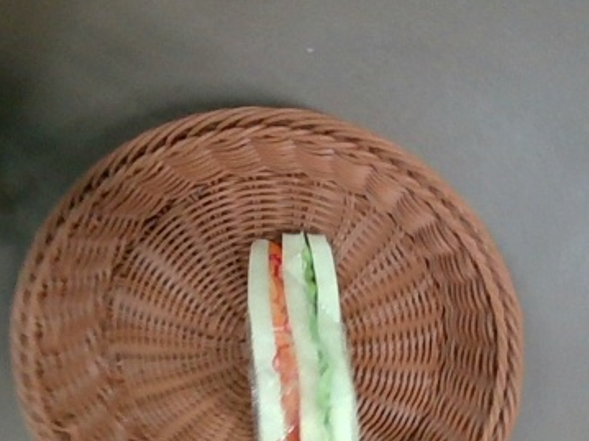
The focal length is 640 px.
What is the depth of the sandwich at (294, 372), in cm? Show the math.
True size ~ 5.1 cm
Endpoints: (251, 377), (350, 367)
Size in pixels = sqrt((350 - 251)**2 + (377 - 367)**2) = 100 px
Depth = focal length * true size / size in pixels = 640 * 5.1 / 100 = 32.6 cm
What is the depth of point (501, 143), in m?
0.38
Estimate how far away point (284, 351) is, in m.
0.33
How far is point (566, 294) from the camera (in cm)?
40.7
